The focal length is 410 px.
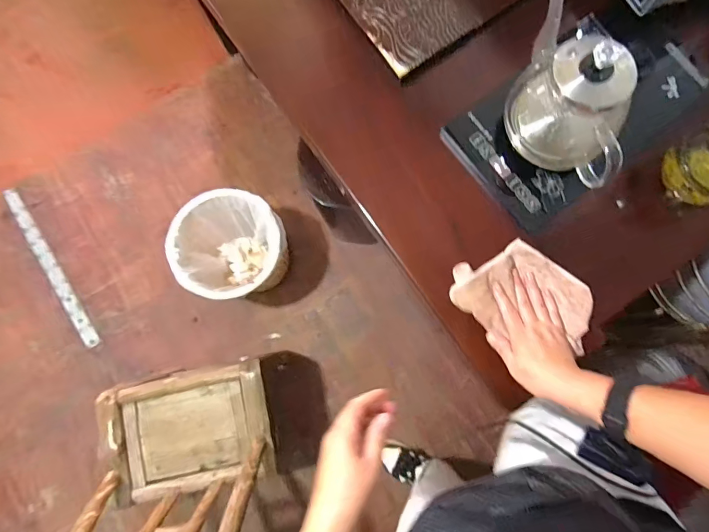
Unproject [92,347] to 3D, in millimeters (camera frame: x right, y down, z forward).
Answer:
(-730, 229, 1243)

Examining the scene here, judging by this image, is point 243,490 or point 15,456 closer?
point 243,490

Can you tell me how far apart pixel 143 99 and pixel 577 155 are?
1.378 metres

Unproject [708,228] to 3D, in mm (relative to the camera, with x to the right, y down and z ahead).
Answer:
(495, -53, 523)

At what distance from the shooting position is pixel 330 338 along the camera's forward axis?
1.202 meters

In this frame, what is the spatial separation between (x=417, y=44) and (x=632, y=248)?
1.413 feet

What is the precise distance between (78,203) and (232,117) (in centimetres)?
51.1

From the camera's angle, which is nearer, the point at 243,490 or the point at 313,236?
the point at 243,490

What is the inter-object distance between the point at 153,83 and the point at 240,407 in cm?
111.8

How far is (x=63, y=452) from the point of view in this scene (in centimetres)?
123.2

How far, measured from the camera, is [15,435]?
120.1 centimetres

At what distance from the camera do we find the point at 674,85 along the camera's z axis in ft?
1.734

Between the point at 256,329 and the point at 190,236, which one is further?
the point at 256,329

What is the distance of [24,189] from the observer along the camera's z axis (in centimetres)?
129.0

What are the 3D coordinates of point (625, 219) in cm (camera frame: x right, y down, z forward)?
(39.6, -6.7, 55.7)

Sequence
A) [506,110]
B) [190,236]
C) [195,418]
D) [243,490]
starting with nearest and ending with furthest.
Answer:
[506,110] < [243,490] < [195,418] < [190,236]

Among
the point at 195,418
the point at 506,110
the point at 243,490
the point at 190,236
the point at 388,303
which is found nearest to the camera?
the point at 506,110

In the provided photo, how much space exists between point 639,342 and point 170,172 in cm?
140.2

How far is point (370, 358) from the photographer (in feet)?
3.878

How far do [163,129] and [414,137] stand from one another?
3.051ft

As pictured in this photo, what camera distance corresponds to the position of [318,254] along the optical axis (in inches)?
47.88

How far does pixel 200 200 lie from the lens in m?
1.051

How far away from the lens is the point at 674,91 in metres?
0.531
